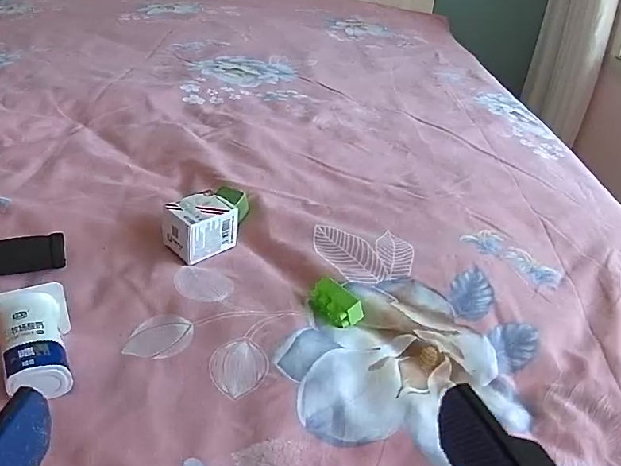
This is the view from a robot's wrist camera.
[request] Dragging the mouse pointer from the black cylinder at pixel 20,254 to the green block at pixel 336,304 in this image, which way would it move, right or left?
[reply] right
[request] If the green block at pixel 336,304 were stacked directly on top of the black cylinder at pixel 20,254, which way would the green block at pixel 336,304 have to shift sideways in the image: right or left?
[reply] left
[request] Which side of the photo is the small white box at pixel 201,230 not on, right or left?
[reply] right
